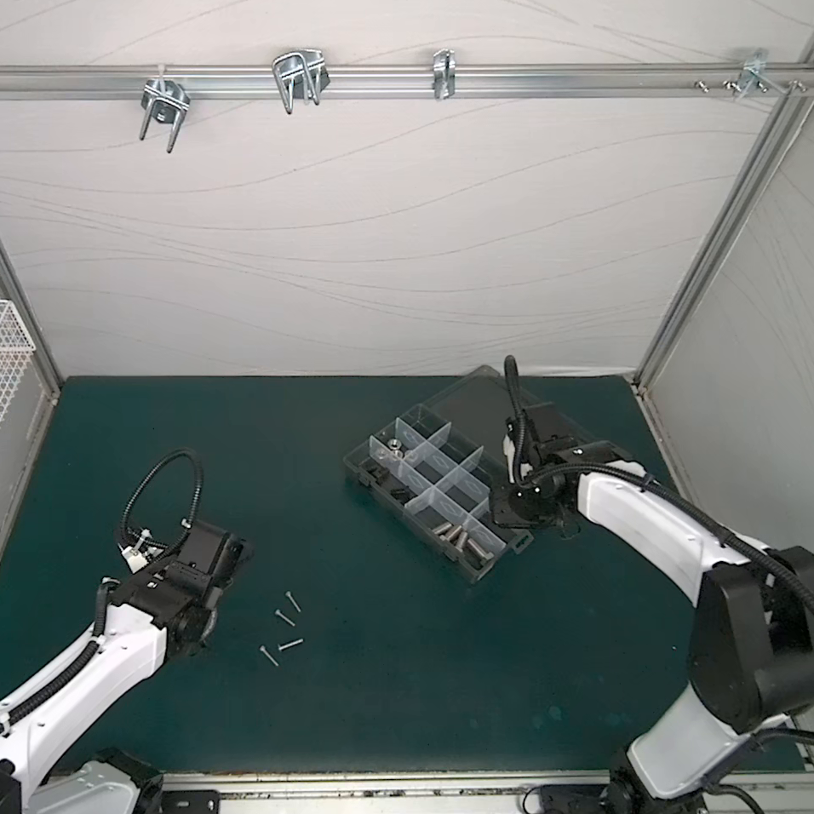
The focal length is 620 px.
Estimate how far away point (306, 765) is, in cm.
79.6
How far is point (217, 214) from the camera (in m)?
1.005
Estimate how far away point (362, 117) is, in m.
0.887
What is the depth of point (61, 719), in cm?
46.9
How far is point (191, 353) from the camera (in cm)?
123.3
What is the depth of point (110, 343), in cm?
120.7
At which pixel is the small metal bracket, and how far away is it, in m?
(445, 84), 0.803 m
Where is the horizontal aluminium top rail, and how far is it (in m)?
(272, 80), 0.691 m
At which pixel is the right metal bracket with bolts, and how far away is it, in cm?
(755, 74), 78.6 cm
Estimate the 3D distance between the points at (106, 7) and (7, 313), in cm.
40.9
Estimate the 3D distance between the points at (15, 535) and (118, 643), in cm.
58.6
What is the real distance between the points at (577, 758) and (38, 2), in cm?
118.2
